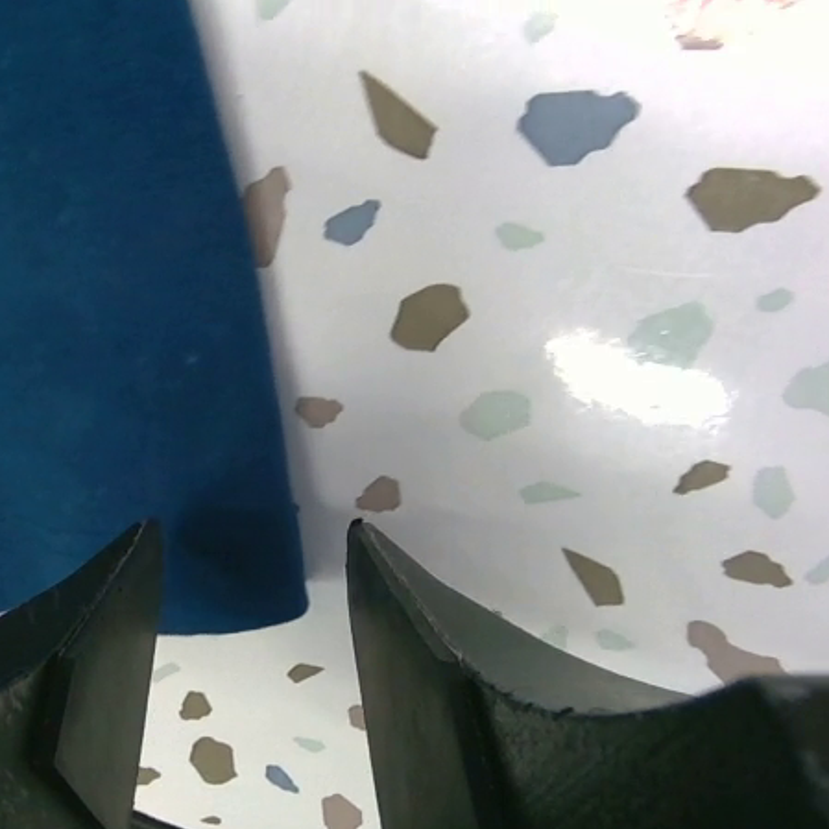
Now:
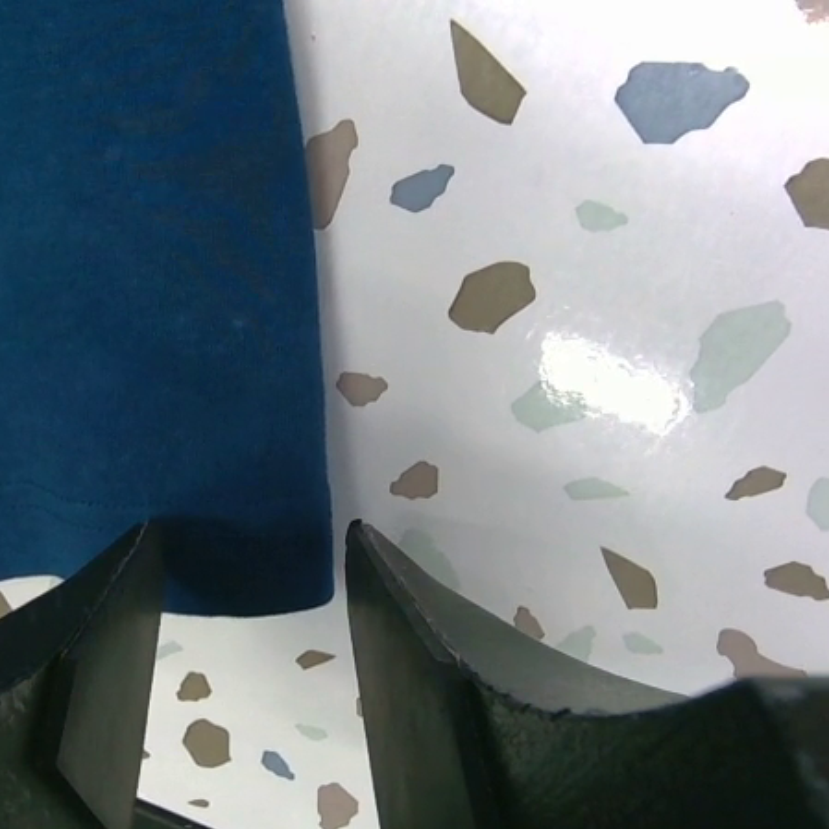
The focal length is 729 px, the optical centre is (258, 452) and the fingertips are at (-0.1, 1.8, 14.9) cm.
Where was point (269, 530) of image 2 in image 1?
[241, 550]
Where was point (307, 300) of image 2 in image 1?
[255, 334]
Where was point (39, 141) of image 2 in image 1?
[1, 210]
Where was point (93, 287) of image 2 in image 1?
[60, 336]
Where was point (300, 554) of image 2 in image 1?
[276, 570]
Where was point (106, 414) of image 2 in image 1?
[81, 451]
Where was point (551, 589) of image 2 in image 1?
[519, 591]
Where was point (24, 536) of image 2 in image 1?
[21, 568]
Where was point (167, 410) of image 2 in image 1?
[137, 445]
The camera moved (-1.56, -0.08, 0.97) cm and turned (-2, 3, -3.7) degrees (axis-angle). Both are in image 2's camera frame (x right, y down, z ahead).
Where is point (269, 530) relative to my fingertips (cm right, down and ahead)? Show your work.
Match in image 1: (241, 550)
Lens distortion: small
Corrected for the turn = (241, 550) rotated by (2, -3, 3.7) degrees = (197, 522)
Shift in x = 197 − 269 = -72 px
Pixels from centre = 197 − 258 = -61 px
Depth = (focal length × move right − pixels from centre × move ahead) / shift = (729 × (-1.56) − (-61) × 0.97) / (-72) = (-1137.24 − (-59.17)) / (-72) = -1078.07 / (-72) = 15.0 cm
Right of the camera = (x − centre x) × depth / focal length = (269 − 258) × 15.0 / 729 = 0.2 cm
Down from the camera = (y − centre y) × depth / focal length = (530 − 452) × 15.0 / 729 = 1.6 cm
From the fingertips = (right, down, depth) − fingertips = (0.2, 1.6, 15.0) − (-0.1, 1.8, 14.9) = (0.3, -0.2, 0.1) cm
Would the fingertips close on that exact spot? yes
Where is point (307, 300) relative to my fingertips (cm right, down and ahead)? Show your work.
Match in image 1: (255, 334)
Lens distortion: small
Corrected for the turn = (255, 334) rotated by (2, -3, 3.7) degrees = (225, 306)
Shift in x = 225 − 307 = -82 px
Pixels from centre = 225 − 258 = -33 px
Depth = (focal length × move right − pixels from centre × move ahead) / shift = (729 × (-1.56) − (-33) × 0.97) / (-82) = (-1137.24 − (-32.01)) / (-82) = -1105.23 / (-82) = 13.5 cm
Right of the camera = (x − centre x) × depth / focal length = (307 − 258) × 13.5 / 729 = 0.9 cm
Down from the camera = (y − centre y) × depth / focal length = (300 − 452) × 13.5 / 729 = -2.8 cm
From the fingertips = (right, down, depth) − fingertips = (0.9, -2.8, 13.5) − (-0.1, 1.8, 14.9) = (1.0, -4.6, -1.4) cm
Would the fingertips close on that exact spot? no
